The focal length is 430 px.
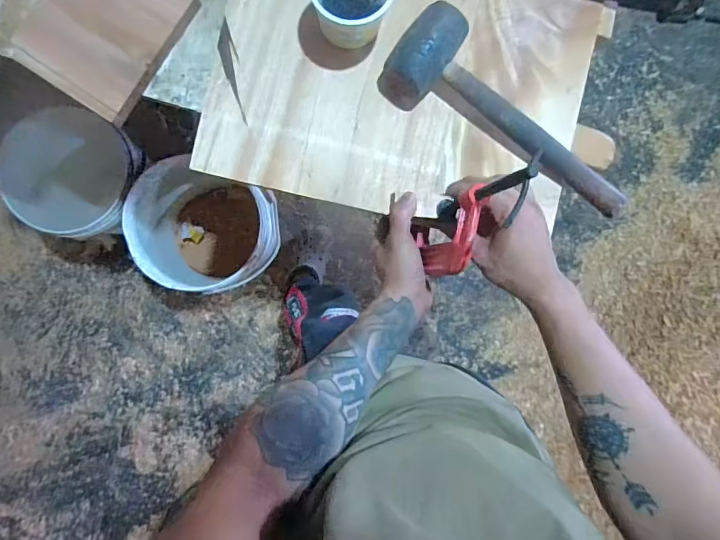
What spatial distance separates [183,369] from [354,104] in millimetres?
1120

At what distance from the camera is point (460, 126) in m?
0.53

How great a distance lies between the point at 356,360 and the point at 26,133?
111.1cm

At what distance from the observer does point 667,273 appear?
53.47 inches

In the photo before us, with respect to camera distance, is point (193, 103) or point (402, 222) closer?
point (402, 222)

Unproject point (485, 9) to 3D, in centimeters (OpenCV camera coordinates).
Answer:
(15.7, -33.0, 52.9)

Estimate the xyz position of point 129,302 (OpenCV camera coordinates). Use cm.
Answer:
(-73.5, 10.1, 132.4)

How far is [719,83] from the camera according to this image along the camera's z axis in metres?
1.42

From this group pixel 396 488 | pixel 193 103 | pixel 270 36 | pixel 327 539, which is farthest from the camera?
pixel 193 103

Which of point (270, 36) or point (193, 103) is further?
point (193, 103)

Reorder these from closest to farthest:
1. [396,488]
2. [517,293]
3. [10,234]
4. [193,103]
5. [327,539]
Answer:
1. [327,539]
2. [396,488]
3. [517,293]
4. [193,103]
5. [10,234]

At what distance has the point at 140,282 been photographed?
1320mm

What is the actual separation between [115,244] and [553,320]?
3.953ft

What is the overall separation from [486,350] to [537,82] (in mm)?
1015

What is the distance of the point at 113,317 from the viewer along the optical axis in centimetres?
132.4

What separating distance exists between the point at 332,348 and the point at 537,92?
1.323 ft

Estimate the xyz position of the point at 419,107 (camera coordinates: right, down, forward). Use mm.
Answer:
(72, -204, 525)

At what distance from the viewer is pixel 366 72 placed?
51.9 centimetres

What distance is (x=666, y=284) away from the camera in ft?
4.43

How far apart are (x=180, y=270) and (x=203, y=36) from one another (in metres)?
0.75

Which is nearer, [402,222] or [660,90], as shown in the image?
[402,222]

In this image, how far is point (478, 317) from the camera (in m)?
1.42

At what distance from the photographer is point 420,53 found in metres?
0.47
